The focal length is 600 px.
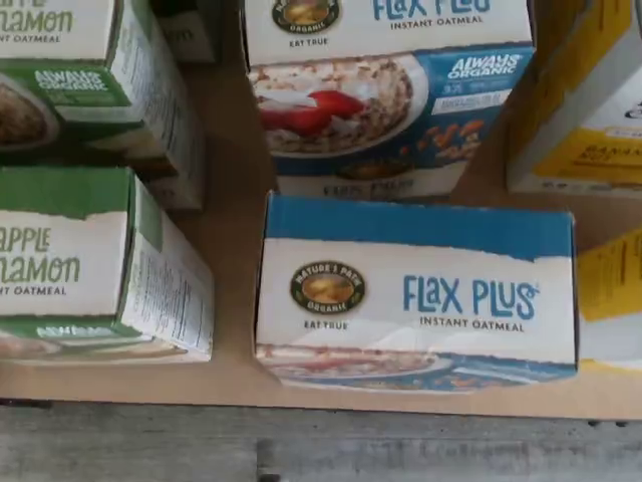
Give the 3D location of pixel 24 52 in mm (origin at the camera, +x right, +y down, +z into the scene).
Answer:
(-129, -84, 257)

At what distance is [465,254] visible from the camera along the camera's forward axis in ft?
0.779

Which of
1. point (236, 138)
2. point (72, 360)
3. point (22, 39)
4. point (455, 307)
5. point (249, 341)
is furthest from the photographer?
point (236, 138)

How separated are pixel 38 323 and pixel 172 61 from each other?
19.0 cm

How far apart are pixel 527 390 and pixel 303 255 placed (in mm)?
261

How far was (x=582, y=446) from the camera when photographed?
491 millimetres

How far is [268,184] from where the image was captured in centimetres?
45.3

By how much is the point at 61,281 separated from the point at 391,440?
0.331m

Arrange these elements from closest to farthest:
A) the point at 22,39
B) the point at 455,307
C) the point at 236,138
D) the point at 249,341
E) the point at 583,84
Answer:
the point at 455,307
the point at 22,39
the point at 583,84
the point at 249,341
the point at 236,138

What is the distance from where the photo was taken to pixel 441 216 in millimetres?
242

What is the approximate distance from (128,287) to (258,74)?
105 millimetres

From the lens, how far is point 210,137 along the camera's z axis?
46.4cm

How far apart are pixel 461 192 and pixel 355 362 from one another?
0.781ft

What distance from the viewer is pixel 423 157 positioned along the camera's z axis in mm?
364

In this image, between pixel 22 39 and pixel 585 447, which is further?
pixel 585 447

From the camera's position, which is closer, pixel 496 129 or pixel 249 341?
pixel 249 341

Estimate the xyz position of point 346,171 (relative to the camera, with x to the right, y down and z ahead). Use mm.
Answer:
(11, -50, 373)

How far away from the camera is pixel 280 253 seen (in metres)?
0.238

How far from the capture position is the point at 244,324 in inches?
17.02

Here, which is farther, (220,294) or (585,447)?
(585,447)

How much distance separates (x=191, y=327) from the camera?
0.354 metres

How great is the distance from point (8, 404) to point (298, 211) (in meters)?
0.329

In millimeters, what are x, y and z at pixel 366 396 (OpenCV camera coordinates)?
(26, 100, 419)
